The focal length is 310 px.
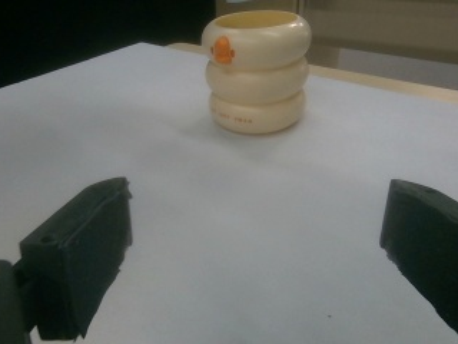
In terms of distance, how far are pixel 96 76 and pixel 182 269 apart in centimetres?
39.0

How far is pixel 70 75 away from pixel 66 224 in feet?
1.643

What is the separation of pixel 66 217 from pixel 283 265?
0.149 meters

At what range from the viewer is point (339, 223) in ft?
0.713

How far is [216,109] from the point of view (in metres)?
0.315

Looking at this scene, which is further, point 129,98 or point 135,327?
point 129,98

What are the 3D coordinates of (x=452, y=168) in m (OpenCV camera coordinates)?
(0.186, -0.003, 0.257)

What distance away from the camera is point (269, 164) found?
27.5 cm

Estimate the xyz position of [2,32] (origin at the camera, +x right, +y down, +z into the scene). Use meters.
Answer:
(-0.499, -0.308, 0.676)

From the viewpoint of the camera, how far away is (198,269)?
0.193m

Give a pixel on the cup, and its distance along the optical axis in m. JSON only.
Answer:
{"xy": [257, 71], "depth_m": 0.272}

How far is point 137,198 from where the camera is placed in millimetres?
249

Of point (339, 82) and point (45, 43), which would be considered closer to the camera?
point (339, 82)

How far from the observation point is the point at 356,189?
0.796 feet

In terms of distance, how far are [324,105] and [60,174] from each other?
0.285 meters

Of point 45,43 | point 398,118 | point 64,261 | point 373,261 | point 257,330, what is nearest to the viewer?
point 64,261

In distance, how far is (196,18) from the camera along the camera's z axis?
46.28 inches

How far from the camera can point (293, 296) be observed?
17.6 centimetres
